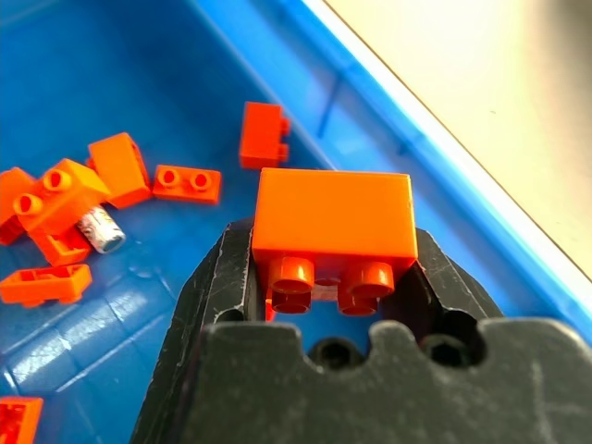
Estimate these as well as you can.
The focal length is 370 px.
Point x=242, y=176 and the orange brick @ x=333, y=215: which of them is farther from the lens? Point x=242, y=176.
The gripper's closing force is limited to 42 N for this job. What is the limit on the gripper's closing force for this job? The gripper's closing force is limited to 42 N.
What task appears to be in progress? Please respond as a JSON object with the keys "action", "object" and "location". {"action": "picking up", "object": "orange toy brick", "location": "blue bin"}
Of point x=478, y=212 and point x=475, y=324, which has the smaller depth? Point x=475, y=324.
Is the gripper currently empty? No, the gripper is holding an object between its jaws.
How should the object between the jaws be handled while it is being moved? It should be held firmly and kept level so that its smooth sides do not slip from the jaws.
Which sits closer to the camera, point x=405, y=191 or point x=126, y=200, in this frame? Point x=405, y=191.
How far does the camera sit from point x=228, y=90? About 7.8 inches.
